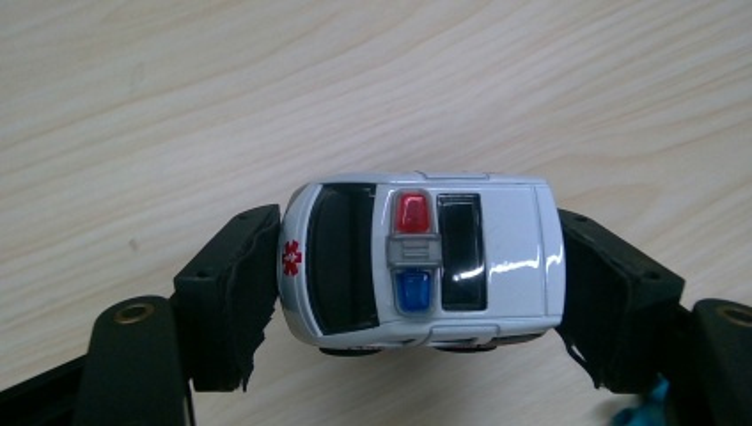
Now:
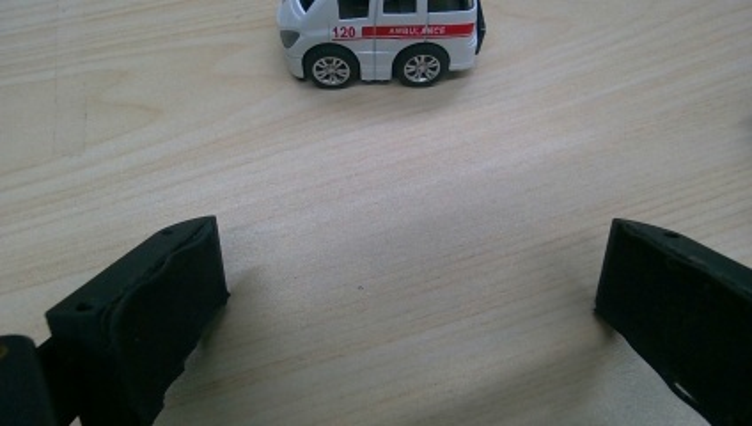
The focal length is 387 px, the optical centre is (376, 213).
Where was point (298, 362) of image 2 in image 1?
out of view
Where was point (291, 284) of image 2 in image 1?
out of view
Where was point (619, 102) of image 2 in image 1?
[488, 394]
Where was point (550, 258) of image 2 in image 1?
out of view
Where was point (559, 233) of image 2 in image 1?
out of view
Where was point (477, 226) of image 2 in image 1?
out of view
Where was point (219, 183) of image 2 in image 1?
out of view
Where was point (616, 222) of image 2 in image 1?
on the gripper
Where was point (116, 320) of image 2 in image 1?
on the gripper
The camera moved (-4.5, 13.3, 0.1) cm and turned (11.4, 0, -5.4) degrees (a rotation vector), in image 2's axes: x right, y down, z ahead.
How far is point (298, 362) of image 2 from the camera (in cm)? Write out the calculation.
Same point in image 1: out of view, so can't triangulate
Depth: about 8.9 cm
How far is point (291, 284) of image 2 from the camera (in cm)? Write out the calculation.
Same point in image 1: out of view, so can't triangulate
Depth: about 9.8 cm
